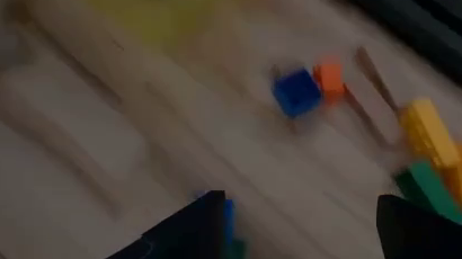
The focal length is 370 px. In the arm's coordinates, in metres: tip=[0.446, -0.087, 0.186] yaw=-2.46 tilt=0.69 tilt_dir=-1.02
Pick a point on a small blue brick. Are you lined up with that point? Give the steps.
Small blue brick: at (296, 91)
Where the gripper would land, going straight down: (258, 243)
Error right in the picture: about 0.028 m
Error up in the picture: about 0.123 m
Picture right, in the arm's axes = (cos(yaw), sin(yaw)) = (cos(-2.46), sin(-2.46)) = (-0.777, -0.630)
Picture up, in the arm's axes = (-sin(yaw), cos(yaw)) = (0.630, -0.777)
Move = error right * picture right + error up * picture up = 0.028 * (-0.777, -0.630) + 0.123 * (0.630, -0.777) = (0.056, -0.113) m
Goal = tip + move = (0.446, -0.087) + (0.056, -0.113) = (0.502, -0.200) m
Distance to move = sqrt(0.056^2 + (-0.113)^2) = 0.126 m
Lined up (within 0.02 m)? 0.126 >= 0.02, so no
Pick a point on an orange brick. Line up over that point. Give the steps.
Orange brick: at (327, 71)
Where the gripper would land, going straight down: (258, 243)
Error right in the picture: about 0.056 m
Error up in the picture: about 0.147 m
Picture right, in the arm's axes = (cos(yaw), sin(yaw)) = (cos(-2.46), sin(-2.46)) = (-0.777, -0.630)
Picture up, in the arm's axes = (-sin(yaw), cos(yaw)) = (0.630, -0.777)
Move = error right * picture right + error up * picture up = 0.056 * (-0.777, -0.630) + 0.147 * (0.630, -0.777) = (0.049, -0.149) m
Goal = tip + move = (0.446, -0.087) + (0.049, -0.149) = (0.495, -0.236) m
Distance to move = sqrt(0.049^2 + (-0.149)^2) = 0.157 m
Lined up already (within 0.02 m)? 0.157 >= 0.02, so no
